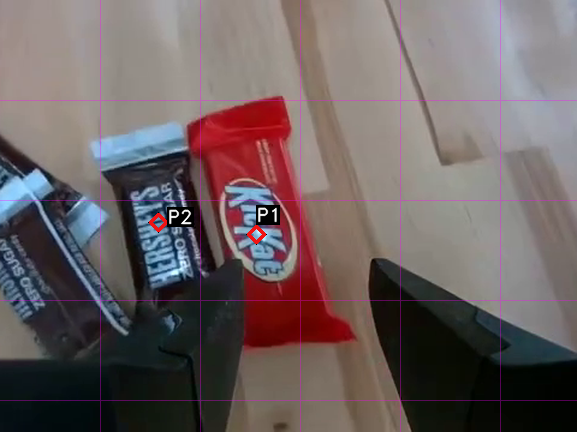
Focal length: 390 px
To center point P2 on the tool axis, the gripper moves 0.051 m to the left and 0.007 m up.
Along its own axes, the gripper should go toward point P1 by 0.018 m to the left and 0.004 m up.
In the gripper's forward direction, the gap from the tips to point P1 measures 0.021 m.
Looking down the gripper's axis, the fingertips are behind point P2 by 0.025 m.
